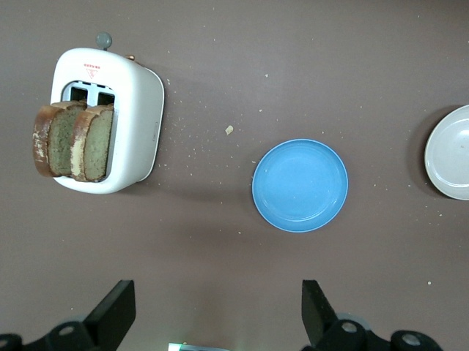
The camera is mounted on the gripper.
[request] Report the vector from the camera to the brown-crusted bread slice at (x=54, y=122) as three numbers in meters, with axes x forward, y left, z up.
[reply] (0.367, 0.238, 0.073)
